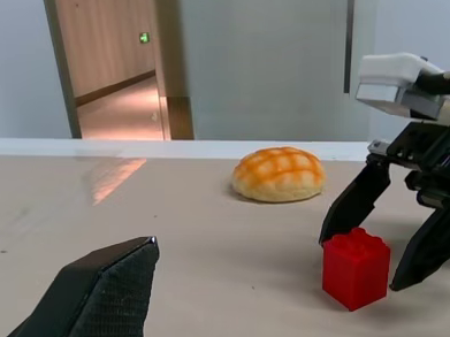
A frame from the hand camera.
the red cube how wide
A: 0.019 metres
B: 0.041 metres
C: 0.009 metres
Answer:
B: 0.041 metres
